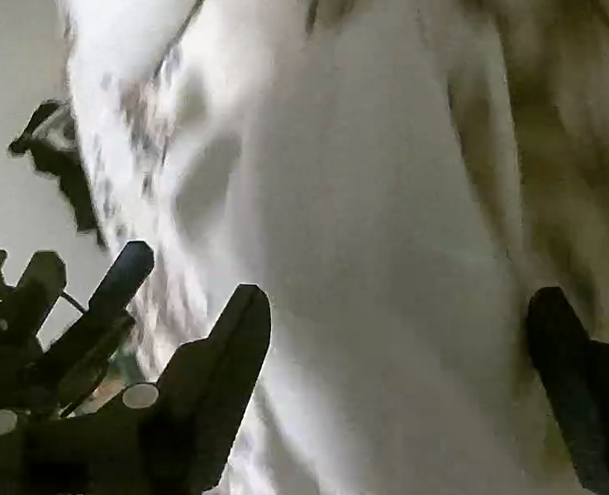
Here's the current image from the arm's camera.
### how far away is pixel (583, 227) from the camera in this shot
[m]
0.153 metres

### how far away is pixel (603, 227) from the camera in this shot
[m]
0.147 metres

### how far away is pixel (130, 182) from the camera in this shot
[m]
0.539 metres

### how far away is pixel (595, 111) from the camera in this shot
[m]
0.137 metres

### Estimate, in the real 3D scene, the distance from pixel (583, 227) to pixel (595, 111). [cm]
4.0 centimetres

